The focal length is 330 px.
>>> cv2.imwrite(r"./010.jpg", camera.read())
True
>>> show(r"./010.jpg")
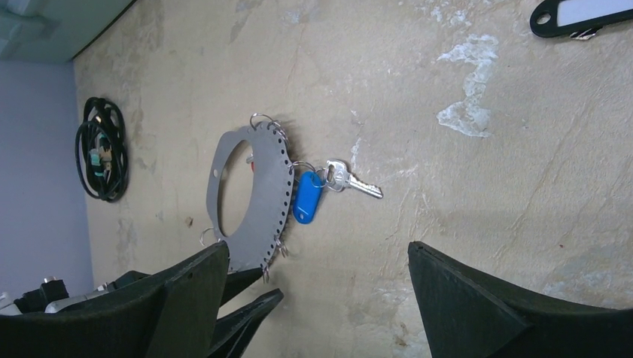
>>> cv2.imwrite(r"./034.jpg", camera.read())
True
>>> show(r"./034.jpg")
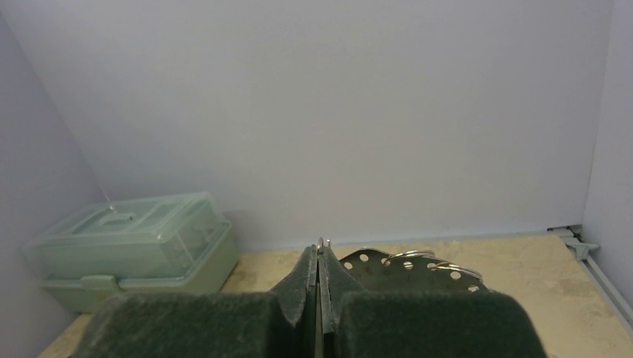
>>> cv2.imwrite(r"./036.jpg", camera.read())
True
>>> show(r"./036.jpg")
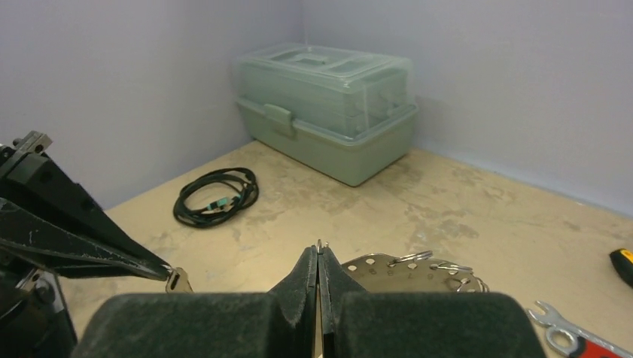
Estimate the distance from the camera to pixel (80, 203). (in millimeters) Approximately 225 millimetres.
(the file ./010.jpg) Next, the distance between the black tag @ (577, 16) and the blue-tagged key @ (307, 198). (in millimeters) Approximately 202 millimetres.
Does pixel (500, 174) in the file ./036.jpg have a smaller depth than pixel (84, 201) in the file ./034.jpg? Yes.
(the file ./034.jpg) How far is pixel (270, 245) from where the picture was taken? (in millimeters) Approximately 879 millimetres.
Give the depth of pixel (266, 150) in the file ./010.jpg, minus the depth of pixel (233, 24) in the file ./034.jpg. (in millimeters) -357 millimetres.
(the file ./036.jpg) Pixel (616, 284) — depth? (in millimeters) Approximately 413 millimetres.
